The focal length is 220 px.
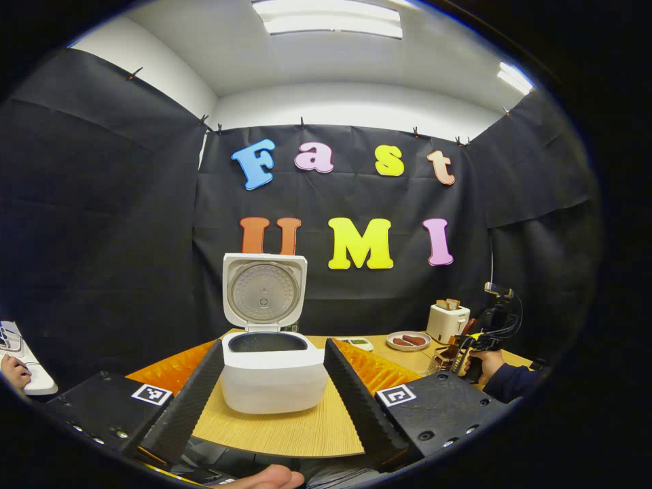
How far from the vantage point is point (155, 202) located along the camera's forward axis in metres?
0.759

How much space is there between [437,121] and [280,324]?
2.232 m

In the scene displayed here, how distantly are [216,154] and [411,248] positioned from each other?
1.329m

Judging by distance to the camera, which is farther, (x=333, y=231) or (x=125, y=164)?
(x=333, y=231)

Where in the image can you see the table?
(284,431)

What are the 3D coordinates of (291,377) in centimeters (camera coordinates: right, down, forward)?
(-4.7, 26.0, 30.5)

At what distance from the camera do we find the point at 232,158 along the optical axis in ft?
3.733

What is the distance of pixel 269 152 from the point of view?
46.67 inches

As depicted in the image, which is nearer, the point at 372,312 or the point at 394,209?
the point at 372,312

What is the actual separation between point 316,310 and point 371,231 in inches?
22.14

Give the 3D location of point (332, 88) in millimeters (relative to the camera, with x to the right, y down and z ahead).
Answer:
(181, -1827, 1704)

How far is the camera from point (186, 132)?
89.9 centimetres

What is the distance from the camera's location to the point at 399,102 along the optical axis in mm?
1575

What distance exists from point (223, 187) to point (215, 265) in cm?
52.0

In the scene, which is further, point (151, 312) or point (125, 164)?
point (151, 312)

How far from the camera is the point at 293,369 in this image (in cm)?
30.7

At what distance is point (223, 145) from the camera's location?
3.739ft

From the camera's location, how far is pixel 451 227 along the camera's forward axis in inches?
46.19
